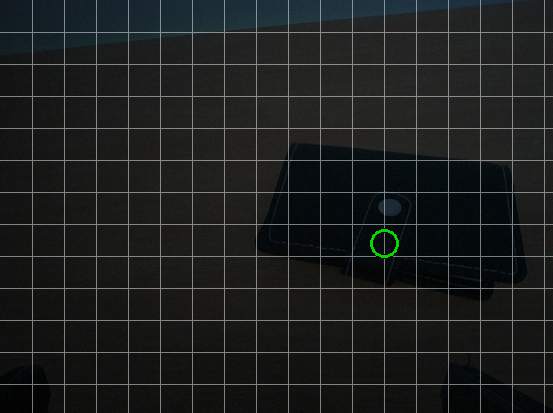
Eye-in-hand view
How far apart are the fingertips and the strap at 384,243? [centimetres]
Roughly 10.6 cm.
